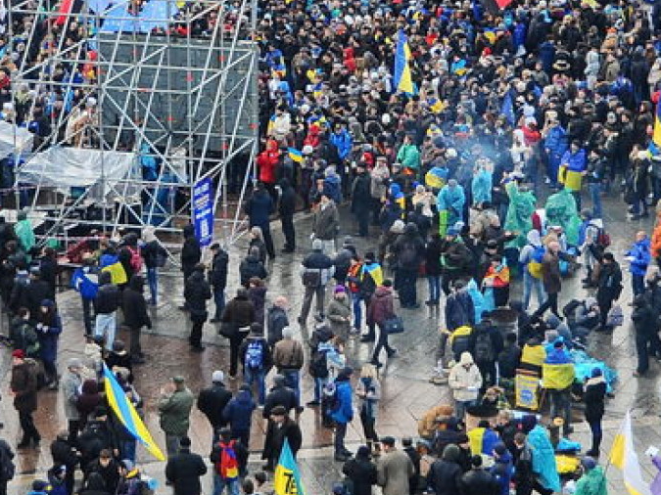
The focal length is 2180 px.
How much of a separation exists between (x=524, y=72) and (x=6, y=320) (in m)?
10.6

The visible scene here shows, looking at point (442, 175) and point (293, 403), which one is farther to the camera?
point (442, 175)

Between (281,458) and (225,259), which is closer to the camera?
(281,458)

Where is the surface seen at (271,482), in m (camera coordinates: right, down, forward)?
(-0.61, 2.46, 22.77)

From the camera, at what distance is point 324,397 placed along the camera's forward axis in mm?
23913

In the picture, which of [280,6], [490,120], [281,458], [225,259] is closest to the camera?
[281,458]

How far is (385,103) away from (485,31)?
471 cm

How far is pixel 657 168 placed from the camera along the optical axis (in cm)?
3087

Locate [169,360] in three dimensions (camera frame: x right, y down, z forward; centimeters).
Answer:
(-194, 137, 2626)

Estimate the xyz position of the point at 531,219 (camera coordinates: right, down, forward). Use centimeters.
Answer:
(258, -36, 2806)

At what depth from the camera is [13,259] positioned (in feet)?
87.4

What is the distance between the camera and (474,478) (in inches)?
810

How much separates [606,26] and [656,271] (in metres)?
12.0

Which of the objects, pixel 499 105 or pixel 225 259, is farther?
pixel 499 105

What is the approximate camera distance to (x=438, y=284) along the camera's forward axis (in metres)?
28.1

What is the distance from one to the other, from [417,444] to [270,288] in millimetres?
7267

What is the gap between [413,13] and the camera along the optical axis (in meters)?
38.3

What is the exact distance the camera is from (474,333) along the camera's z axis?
2467cm

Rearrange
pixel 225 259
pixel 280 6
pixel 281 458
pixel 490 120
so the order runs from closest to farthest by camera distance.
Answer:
pixel 281 458
pixel 225 259
pixel 490 120
pixel 280 6

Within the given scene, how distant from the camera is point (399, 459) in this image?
20.7 metres

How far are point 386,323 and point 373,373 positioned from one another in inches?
86.0

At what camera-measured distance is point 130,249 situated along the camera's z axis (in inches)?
1050

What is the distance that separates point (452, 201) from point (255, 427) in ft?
18.2
